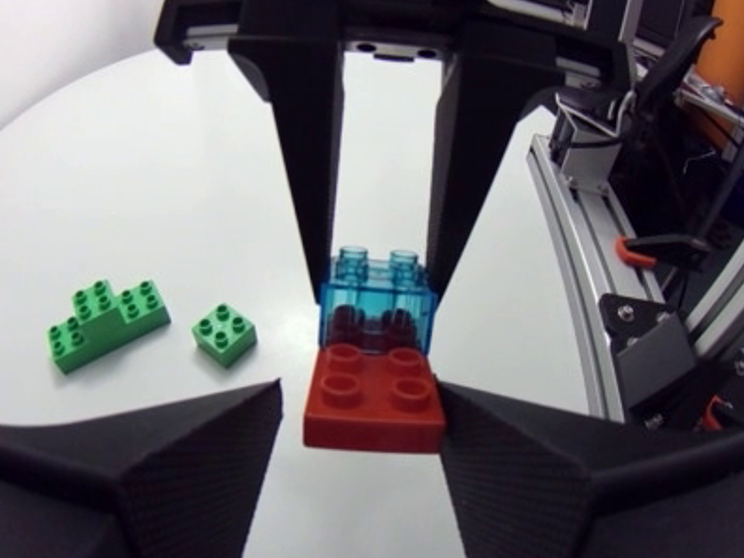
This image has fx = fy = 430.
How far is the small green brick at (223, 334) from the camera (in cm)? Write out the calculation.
Physical span ≈ 3.4 cm
Opposite edges: (206, 352), (242, 316)
Span in the image = √((242 − 206)² + (352 − 316)²) = 51 px
Distance = focal length × physical span ÷ span in the image = 430 × 3.4 ÷ 51 = 28.7 cm
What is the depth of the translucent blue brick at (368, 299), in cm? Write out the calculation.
Physical span ≈ 3.2 cm
Opposite edges: (321, 296), (435, 305)
Span in the image = √((435 − 321)² + (305 − 296)²) = 114 px
Distance = focal length × physical span ÷ span in the image = 430 × 3.2 ÷ 114 = 12.1 cm
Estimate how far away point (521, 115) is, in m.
0.11
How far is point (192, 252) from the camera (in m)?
0.35
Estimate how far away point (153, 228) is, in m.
0.37
